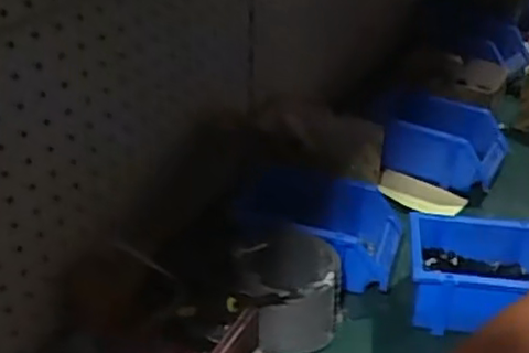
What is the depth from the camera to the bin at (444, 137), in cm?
104.0
